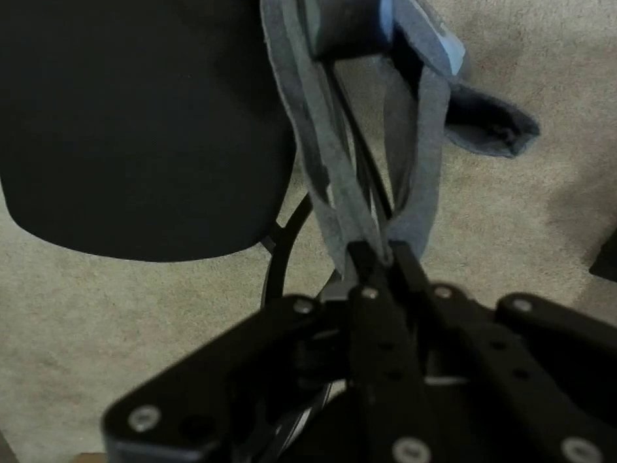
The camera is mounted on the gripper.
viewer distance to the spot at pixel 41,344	159.0 centimetres
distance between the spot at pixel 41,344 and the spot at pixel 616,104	174.6 centimetres
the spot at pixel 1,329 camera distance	158.9 centimetres
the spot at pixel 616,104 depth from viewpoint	94.7 centimetres
